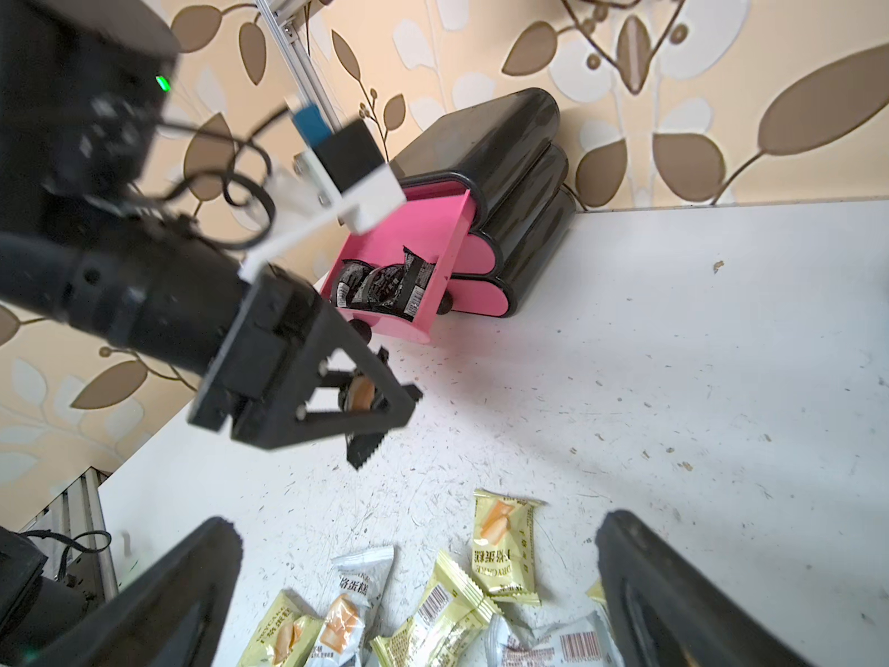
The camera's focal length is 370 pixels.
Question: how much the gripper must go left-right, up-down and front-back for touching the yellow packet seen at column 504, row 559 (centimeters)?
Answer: 6.6 cm to the right, 16.6 cm down and 10.6 cm forward

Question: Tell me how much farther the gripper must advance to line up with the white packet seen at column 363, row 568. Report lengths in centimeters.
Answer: About 13.6 cm

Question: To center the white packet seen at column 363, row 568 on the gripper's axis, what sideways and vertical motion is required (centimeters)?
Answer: 4.0 cm to the left and 22.5 cm down

